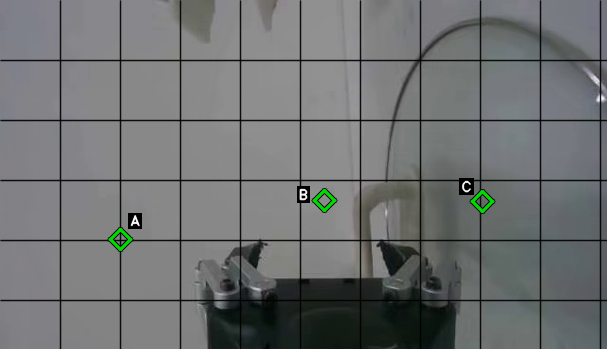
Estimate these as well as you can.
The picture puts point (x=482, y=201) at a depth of 188 mm.
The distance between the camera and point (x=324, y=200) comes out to 569 mm.
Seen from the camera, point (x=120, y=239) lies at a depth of 536 mm.
